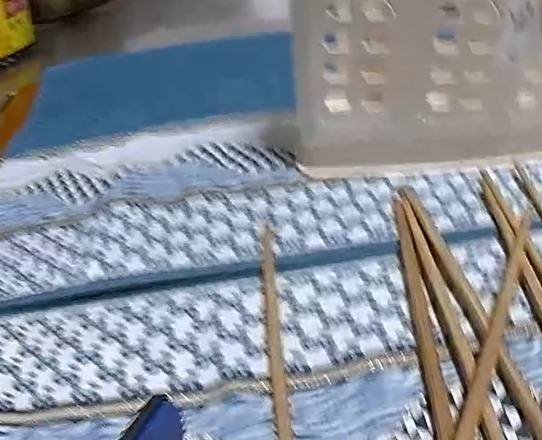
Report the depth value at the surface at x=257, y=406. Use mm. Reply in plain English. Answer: The camera sees the surface at x=257, y=406 at a depth of 208 millimetres.
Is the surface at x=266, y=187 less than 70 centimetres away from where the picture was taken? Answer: Yes
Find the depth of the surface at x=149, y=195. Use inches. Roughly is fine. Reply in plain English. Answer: Seen from the camera, the surface at x=149, y=195 lies at a depth of 13 inches.
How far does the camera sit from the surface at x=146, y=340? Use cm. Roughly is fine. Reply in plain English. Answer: The depth of the surface at x=146, y=340 is 24 centimetres.
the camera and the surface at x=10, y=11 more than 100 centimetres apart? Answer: No
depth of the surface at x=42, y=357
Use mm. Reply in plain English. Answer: The surface at x=42, y=357 is at a depth of 240 millimetres.
